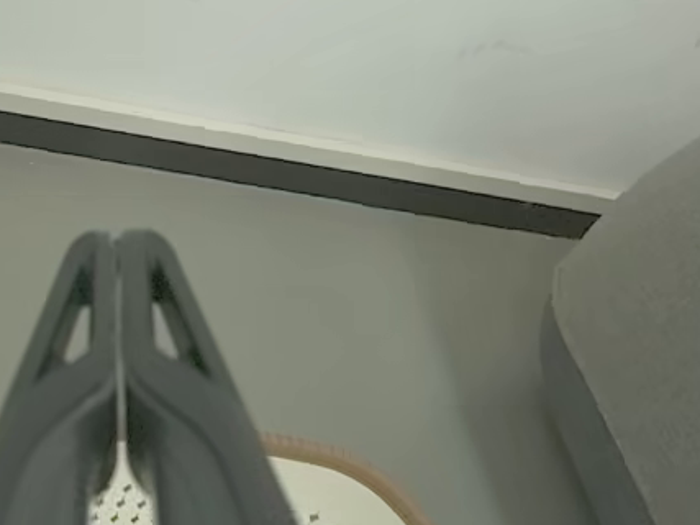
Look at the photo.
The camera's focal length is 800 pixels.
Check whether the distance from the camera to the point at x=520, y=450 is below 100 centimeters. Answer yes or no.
yes
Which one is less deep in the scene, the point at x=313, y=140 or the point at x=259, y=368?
the point at x=259, y=368
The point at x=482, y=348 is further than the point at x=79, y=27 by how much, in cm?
approximately 16.1 centimeters
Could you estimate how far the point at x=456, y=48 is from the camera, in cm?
approximately 79.2 centimeters
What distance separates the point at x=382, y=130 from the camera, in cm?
approximately 84.3 centimeters
